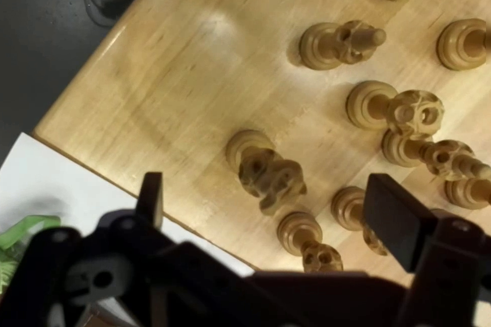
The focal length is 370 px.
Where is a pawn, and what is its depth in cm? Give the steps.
Pixel: (336, 44)
Edges: (341, 25), (344, 63)
Apparent size = √((344 − 341)² + (63 − 25)²) = 38 px
True size ≈ 1.8 cm
Distance from the camera = focal length × true size / apparent size = 370 × 1.8 / 38 = 17.5 cm
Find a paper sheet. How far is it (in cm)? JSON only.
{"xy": [43, 186], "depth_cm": 24.0}
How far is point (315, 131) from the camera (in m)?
0.236
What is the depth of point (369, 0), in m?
0.220
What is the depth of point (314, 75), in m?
0.229
